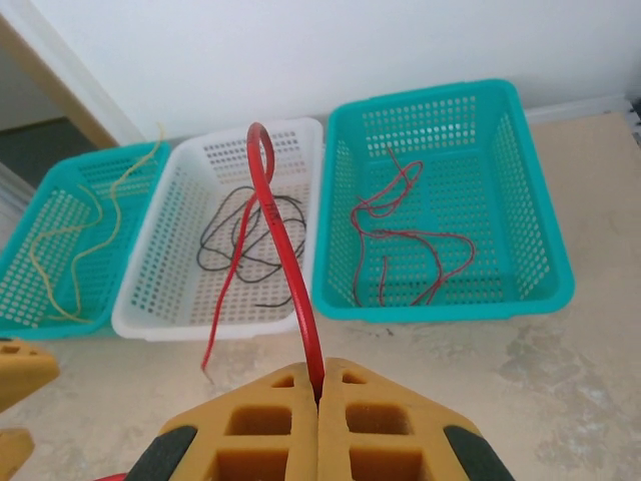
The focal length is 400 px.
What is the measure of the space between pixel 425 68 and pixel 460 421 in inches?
26.57

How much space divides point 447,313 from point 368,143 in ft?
1.12

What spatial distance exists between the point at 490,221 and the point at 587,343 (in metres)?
0.19

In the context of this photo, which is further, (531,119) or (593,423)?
(531,119)

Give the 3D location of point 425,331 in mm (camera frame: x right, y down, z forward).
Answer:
(133, 116, 491)

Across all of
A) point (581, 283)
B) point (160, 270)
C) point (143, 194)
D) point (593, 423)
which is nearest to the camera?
point (593, 423)

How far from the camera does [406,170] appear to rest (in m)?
0.63

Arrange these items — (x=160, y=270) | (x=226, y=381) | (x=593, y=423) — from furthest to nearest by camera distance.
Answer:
(x=160, y=270) > (x=226, y=381) > (x=593, y=423)

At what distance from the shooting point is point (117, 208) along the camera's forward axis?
0.74 m

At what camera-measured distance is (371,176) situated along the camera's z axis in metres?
0.65

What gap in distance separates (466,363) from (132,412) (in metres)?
0.44

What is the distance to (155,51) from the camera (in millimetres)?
657

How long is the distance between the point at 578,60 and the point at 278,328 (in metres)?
0.62

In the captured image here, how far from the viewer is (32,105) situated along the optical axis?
104.02 inches

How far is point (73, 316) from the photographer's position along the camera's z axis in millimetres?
650

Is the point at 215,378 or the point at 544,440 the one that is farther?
the point at 215,378

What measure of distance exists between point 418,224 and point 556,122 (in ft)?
0.94

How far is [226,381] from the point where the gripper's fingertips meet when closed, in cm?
47.5

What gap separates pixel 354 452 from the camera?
59 millimetres

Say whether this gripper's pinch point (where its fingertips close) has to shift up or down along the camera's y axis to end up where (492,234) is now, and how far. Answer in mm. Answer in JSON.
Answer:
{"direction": "up", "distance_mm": 38}

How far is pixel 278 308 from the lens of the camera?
1.826 feet

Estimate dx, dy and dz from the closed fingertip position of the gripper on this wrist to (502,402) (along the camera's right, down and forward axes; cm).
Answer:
(20.0, 14.5, 33.3)

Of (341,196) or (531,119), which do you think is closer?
(341,196)

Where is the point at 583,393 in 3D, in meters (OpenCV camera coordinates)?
(0.279, 0.163, 0.411)

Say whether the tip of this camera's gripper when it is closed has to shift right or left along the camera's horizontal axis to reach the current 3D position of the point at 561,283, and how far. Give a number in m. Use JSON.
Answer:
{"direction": "right", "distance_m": 0.232}

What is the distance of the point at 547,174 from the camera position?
56.7cm

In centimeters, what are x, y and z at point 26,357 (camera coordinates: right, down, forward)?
(-19.2, 7.9, 25.8)
